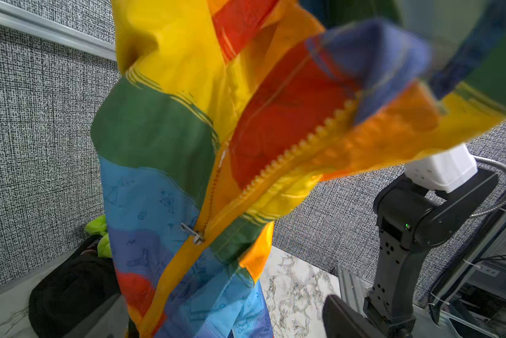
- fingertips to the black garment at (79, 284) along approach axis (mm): 212
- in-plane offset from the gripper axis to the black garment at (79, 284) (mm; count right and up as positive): -268, -241
